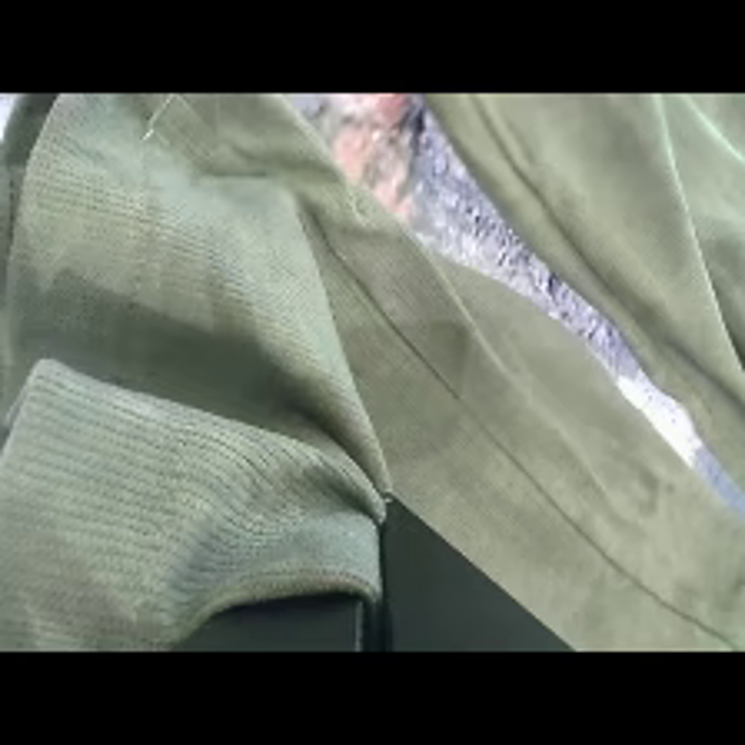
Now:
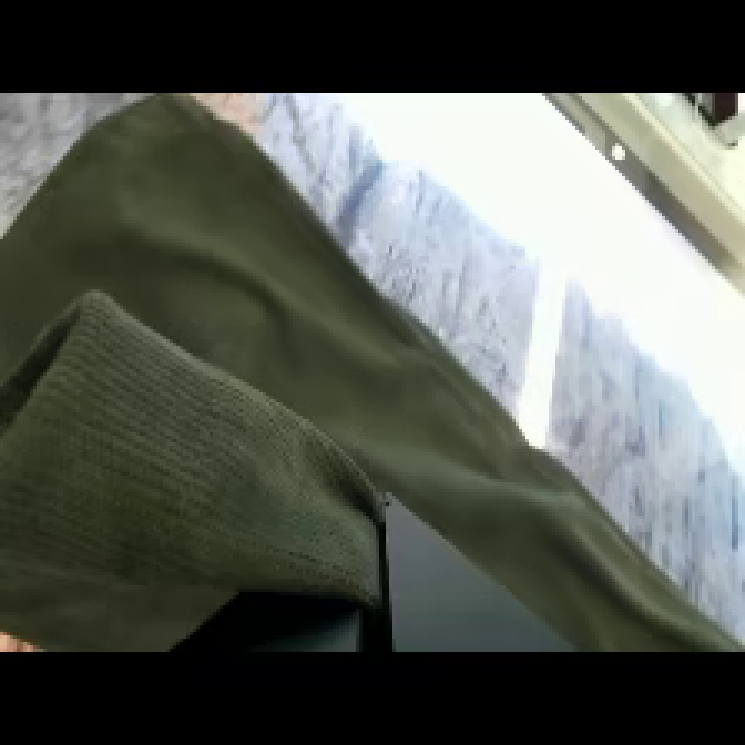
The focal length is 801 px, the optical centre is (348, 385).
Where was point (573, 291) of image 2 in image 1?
out of view
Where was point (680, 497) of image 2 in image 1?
out of view
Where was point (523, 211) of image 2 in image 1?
out of view
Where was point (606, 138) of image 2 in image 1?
out of view
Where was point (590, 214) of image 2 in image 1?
out of view
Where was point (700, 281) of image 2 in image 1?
out of view
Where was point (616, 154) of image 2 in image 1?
out of view
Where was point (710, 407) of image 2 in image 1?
out of view
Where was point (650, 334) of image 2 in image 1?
out of view
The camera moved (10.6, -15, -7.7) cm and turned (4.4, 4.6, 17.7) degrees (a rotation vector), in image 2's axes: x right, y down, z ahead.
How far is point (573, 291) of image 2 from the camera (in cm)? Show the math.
In image 1: out of view, so can't triangulate
Estimated depth ≈ 67.0 cm
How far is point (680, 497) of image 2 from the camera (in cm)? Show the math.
In image 1: out of view, so can't triangulate
Estimated depth ≈ 67.2 cm
